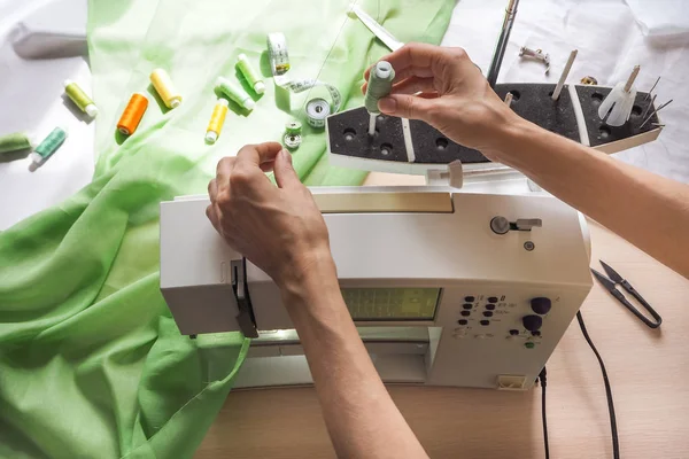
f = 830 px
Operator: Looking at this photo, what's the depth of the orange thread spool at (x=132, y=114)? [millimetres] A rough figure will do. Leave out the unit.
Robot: 1029
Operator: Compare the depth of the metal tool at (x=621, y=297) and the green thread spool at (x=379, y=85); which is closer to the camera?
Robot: green thread spool
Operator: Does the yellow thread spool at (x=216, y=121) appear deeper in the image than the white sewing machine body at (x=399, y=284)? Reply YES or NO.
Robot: YES.
